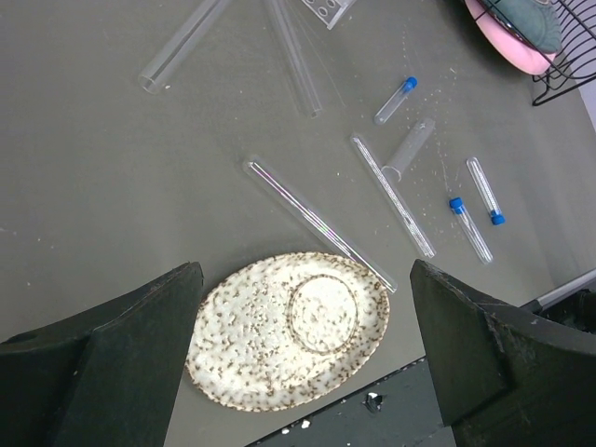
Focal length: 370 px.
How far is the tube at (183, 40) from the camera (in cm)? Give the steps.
Real span ~ 1.9 cm
Edges: (175, 34), (193, 49)
Span in the image = sqrt((193 - 175)**2 + (49 - 34)**2) = 23 px
Depth = focal length * real span / span in the image = 370 * 1.9 / 23 = 30.6 cm
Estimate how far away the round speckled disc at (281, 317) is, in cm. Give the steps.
Real span ~ 11.3 cm
Edges: (263, 261), (310, 400)
Span in the image = sqrt((310 - 263)**2 + (400 - 261)**2) = 147 px
Depth = focal length * real span / span in the image = 370 * 11.3 / 147 = 28.4 cm
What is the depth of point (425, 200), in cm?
40.0
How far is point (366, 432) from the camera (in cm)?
30.2
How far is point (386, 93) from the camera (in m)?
0.411
